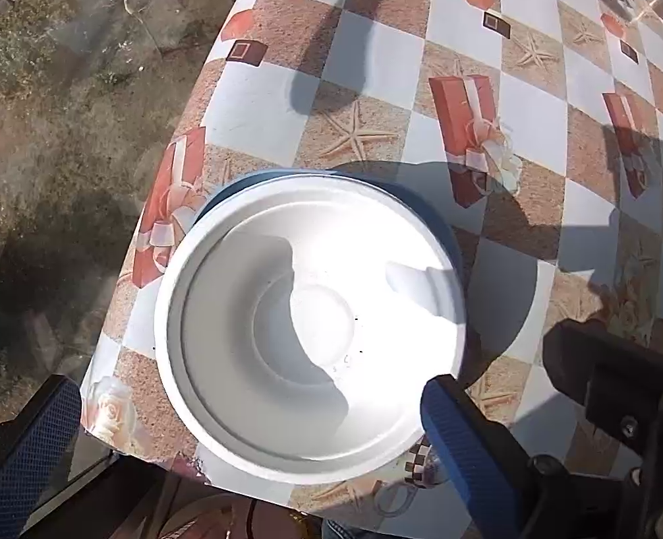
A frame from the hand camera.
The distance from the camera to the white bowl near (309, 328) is 22 centimeters.
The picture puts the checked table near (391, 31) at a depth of 27 centimeters.
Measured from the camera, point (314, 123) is 25 centimeters away.
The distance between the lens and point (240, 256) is 19 centimeters.
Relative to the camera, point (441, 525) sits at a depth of 24 centimeters.
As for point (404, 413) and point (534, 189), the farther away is point (534, 189).
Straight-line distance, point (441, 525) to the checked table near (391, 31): 36 centimeters.
